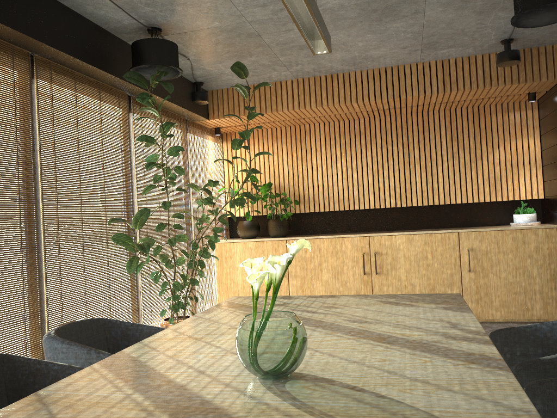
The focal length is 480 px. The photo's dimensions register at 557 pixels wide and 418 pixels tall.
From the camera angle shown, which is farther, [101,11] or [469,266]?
[469,266]

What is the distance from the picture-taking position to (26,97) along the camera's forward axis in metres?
3.98

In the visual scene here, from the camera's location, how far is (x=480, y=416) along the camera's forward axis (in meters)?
1.46

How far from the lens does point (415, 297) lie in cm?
352

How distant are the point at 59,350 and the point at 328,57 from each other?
4465 millimetres

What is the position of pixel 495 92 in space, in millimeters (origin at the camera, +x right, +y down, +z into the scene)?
(2849, -1533, 6339)

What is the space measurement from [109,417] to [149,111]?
4534mm

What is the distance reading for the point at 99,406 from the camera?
5.66ft

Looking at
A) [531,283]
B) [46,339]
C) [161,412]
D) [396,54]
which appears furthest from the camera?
[531,283]

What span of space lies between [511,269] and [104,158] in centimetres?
532

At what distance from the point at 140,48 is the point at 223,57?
4.41 ft

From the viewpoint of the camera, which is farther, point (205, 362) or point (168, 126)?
point (168, 126)

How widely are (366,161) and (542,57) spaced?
2.81 meters

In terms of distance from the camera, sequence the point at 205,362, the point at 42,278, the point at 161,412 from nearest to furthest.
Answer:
the point at 161,412, the point at 205,362, the point at 42,278

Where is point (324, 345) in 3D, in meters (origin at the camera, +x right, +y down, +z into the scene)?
(0.23, 0.67, 2.37)

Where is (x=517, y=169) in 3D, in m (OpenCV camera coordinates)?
(3.48, -0.57, 7.03)

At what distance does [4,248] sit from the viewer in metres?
3.66

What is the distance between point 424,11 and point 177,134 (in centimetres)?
351

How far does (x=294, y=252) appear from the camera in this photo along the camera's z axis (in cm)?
201

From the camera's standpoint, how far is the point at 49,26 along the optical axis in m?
3.93

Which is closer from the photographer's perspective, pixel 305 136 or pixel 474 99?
pixel 474 99

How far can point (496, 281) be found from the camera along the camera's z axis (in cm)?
654

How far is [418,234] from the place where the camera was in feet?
22.3
